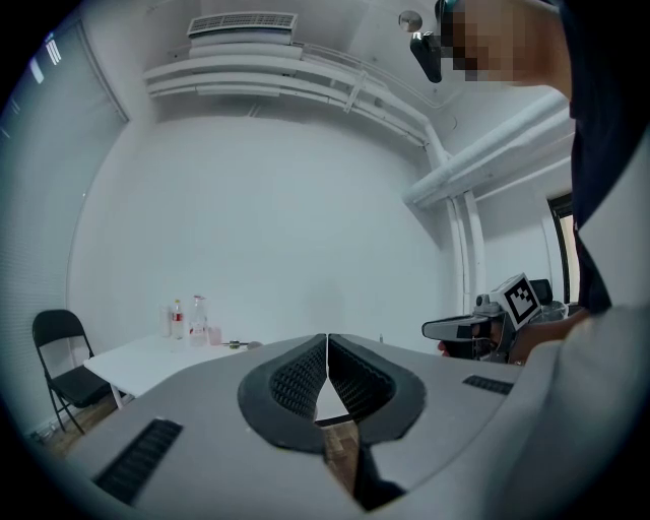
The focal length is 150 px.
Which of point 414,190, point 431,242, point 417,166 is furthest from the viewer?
point 417,166

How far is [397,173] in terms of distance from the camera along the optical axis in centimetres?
149.9

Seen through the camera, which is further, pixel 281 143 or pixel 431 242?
pixel 431 242

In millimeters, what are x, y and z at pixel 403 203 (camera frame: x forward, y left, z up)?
(1440, -816, 584)

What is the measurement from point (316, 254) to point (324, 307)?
0.375m

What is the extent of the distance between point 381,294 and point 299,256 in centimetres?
72.0

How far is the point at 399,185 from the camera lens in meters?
1.470

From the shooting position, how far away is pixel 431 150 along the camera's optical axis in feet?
4.175

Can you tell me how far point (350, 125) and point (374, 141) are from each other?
1.098 ft

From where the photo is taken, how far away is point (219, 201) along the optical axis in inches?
36.53

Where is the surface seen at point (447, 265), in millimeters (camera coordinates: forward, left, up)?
(1433, -1350, -66)

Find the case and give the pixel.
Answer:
(251,344)

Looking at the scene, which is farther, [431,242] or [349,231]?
[431,242]

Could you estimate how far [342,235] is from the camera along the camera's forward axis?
1.164 metres

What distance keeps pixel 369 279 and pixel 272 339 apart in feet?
2.700

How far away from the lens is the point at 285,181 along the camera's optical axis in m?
1.095

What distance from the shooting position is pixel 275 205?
1.043m

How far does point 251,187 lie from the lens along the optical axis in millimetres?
1010
